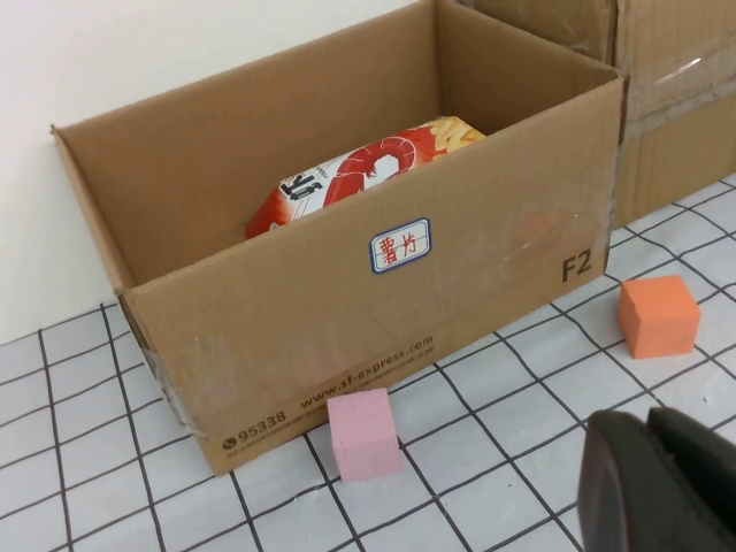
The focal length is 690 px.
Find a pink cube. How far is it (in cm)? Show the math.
Location: (361, 419)
Edges: (355, 393), (372, 476)
Span in the image = √((372 − 355)² + (476 − 393)²) = 85 px
Actual span ≈ 4.8 cm
Distance = focal length × actual span ÷ span in the image = 690 × 4.8 ÷ 85 = 39.0 cm
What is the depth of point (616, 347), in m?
0.45
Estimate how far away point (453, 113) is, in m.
0.58
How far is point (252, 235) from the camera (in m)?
0.53
